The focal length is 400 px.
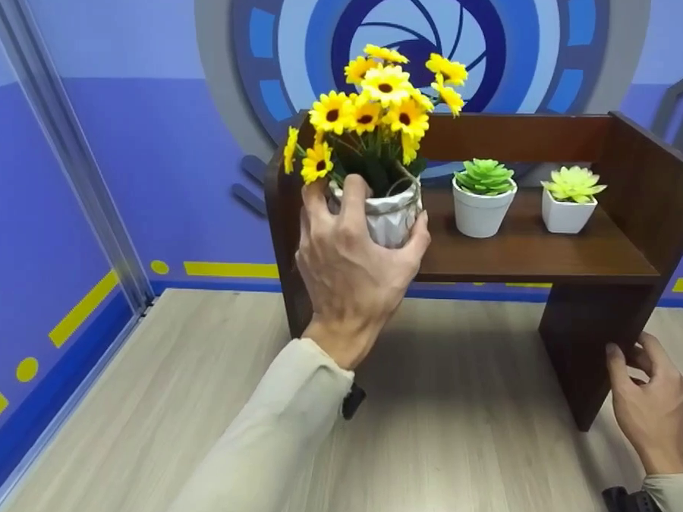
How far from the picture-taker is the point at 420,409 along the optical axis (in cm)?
60.3

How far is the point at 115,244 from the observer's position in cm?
79.6

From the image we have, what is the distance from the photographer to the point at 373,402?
24.38 inches

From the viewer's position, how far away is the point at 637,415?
0.401 meters

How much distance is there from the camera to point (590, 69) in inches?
20.40

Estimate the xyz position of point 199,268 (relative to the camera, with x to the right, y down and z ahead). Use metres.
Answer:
(-0.282, 0.024, 0.838)

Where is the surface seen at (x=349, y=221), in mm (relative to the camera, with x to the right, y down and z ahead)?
(6, -27, 310)

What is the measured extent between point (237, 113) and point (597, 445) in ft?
2.352

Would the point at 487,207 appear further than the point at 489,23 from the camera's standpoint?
No

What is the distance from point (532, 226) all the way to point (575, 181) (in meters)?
0.070

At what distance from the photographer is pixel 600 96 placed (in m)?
0.537

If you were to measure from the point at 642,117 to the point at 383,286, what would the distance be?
51.7 centimetres

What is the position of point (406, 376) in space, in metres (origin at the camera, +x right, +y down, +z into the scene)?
(0.107, 0.198, 0.657)

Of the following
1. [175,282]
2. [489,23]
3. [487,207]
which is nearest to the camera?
[487,207]

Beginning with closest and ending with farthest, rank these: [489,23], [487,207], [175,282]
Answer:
[487,207] < [489,23] < [175,282]

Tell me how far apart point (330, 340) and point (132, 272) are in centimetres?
65.7

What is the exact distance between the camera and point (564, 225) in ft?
1.448

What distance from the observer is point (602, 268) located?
1.342ft

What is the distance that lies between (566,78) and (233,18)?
0.468 meters

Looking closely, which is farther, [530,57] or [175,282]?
[175,282]

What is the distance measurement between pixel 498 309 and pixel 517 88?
409 mm

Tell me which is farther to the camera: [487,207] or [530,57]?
[530,57]

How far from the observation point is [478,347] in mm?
694
